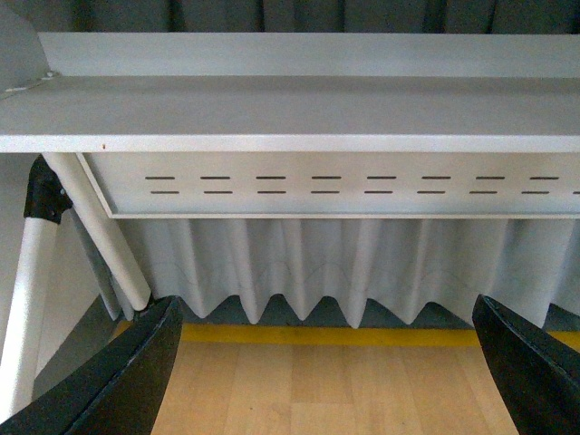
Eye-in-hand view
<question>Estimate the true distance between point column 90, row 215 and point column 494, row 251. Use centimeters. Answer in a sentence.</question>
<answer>In the real scene, point column 90, row 215 and point column 494, row 251 are separated by 67.7 centimeters, point to point.</answer>
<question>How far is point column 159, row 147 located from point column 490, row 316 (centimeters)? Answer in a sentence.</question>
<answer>A straight line from point column 159, row 147 to point column 490, row 316 would be 39.7 centimeters long.</answer>
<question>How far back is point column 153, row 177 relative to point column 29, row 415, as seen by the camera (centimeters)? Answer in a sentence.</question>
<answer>The camera's distance to point column 153, row 177 is greater than its distance to point column 29, row 415 by 44.5 centimeters.</answer>
